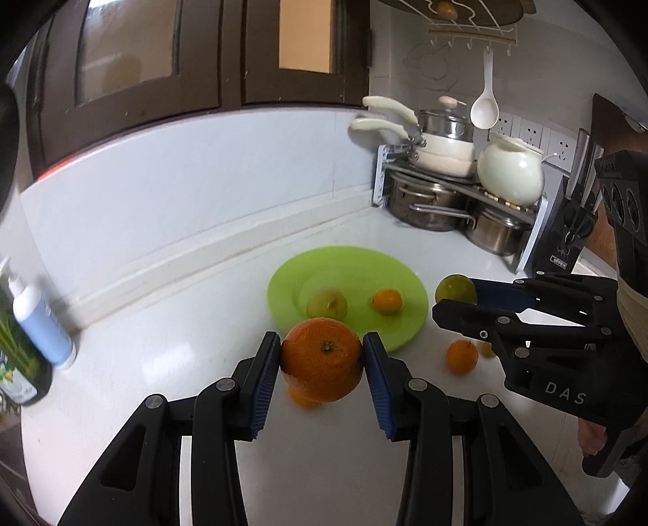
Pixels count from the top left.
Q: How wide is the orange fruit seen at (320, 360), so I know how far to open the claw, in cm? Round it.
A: 4 centimeters.
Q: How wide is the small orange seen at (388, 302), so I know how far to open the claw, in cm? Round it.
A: 4 centimeters.
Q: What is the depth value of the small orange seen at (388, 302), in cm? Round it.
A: 30 centimeters.
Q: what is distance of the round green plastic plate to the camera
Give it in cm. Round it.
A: 39 centimeters.
